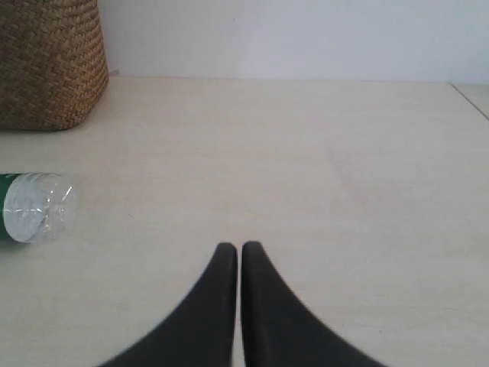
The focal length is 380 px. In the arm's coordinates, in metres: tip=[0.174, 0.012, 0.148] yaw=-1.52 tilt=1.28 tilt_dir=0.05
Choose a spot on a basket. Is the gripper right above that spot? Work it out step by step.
Basket: pixel (50, 64)
Going straight down, the gripper lands: below the picture
Offset right in the picture ≈ -0.227 m
Offset up in the picture ≈ 0.360 m
Picture right, in the arm's axes = (cos(yaw), sin(yaw)) = (cos(-1.52), sin(-1.52)) = (0.051, -0.999)
Picture up, in the arm's axes = (-sin(yaw), cos(yaw)) = (0.999, 0.051)
Move = offset right × picture right + offset up × picture up = -0.227 × (0.051, -0.999) + 0.360 × (0.999, 0.051) = (0.348, 0.245) m
Goal = tip + move = (0.174, 0.012) + (0.348, 0.245) = (0.522, 0.257) m
Length of the move = √(0.348² + 0.245²) = 0.426 m
Lined up (within 0.02 m)? 0.426 ≥ 0.02, so no
